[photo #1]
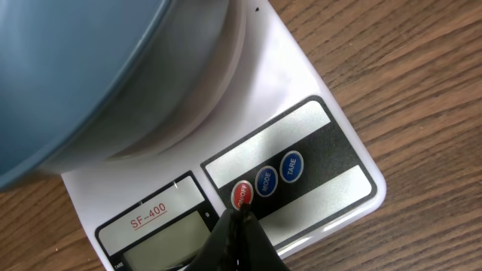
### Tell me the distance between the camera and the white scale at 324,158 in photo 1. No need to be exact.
12 centimetres

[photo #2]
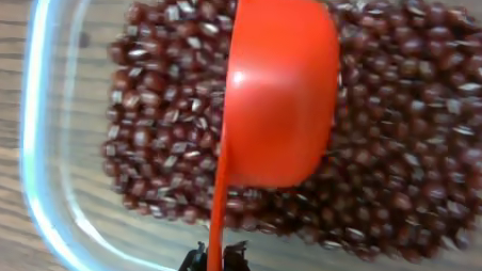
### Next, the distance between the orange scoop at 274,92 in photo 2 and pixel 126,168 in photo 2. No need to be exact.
7 centimetres

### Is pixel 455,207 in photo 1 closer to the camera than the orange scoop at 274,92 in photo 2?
No

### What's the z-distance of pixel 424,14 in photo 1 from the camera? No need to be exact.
13 centimetres

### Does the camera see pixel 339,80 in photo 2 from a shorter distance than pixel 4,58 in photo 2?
Yes

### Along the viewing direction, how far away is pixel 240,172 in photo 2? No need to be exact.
10 centimetres

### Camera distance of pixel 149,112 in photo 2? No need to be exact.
13 centimetres

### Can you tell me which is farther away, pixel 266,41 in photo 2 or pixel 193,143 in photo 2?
Pixel 193,143 in photo 2

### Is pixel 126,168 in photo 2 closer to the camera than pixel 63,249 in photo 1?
Yes

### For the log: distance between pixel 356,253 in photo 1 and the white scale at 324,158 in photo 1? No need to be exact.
6 centimetres

